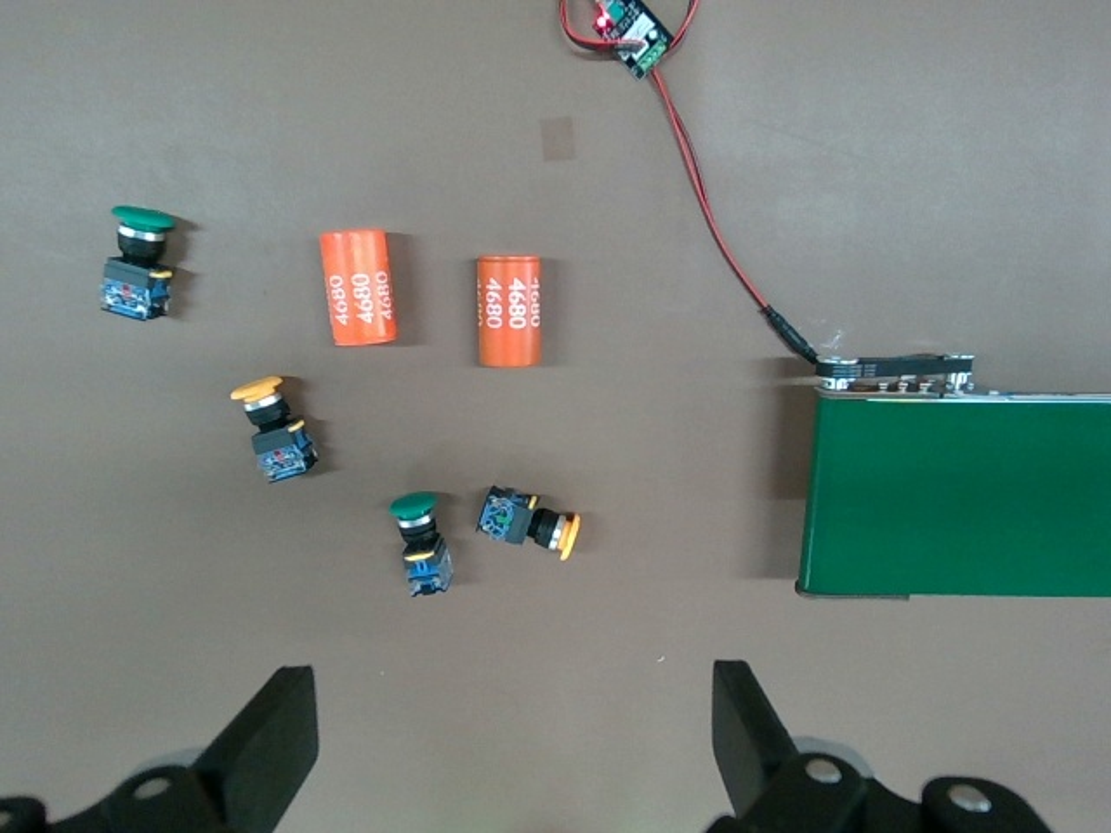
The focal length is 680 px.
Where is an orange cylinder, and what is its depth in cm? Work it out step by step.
Pixel: (356, 255)
Edge pixels: (351, 230), (366, 343)
Size in pixels = sqrt((366 - 351)**2 + (343 - 230)**2) = 114 px
True size ~ 8.0 cm
Depth = focal length * true size / size in pixels = 680 * 8.0 / 114 = 47.7 cm
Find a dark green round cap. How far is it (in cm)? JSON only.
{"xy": [136, 217], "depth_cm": 48.3}
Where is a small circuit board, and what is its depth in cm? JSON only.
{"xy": [650, 44], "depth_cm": 46.4}
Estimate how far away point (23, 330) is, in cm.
53.0
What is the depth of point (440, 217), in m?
0.506
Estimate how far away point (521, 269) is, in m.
0.475
